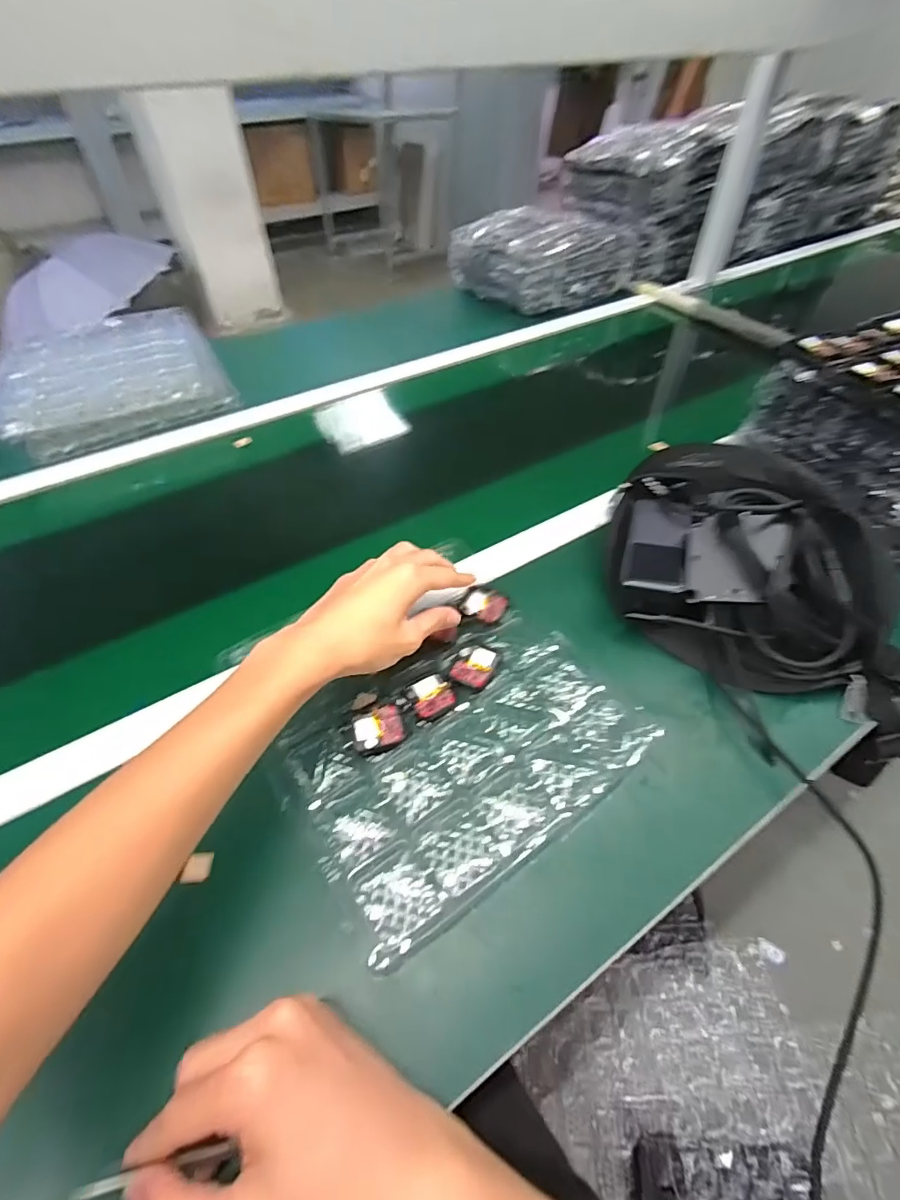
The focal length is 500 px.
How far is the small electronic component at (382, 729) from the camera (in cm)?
40.4
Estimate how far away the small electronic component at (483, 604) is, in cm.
47.8
